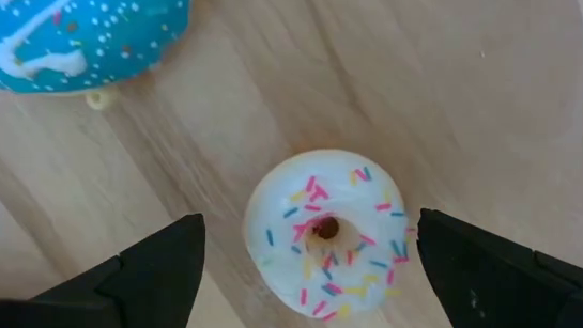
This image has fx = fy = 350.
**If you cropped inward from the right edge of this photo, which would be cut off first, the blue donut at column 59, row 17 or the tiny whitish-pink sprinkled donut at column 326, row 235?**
The tiny whitish-pink sprinkled donut

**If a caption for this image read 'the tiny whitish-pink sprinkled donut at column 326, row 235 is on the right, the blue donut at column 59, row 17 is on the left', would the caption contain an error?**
No

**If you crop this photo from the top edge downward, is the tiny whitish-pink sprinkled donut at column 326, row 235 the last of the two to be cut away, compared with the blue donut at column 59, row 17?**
Yes

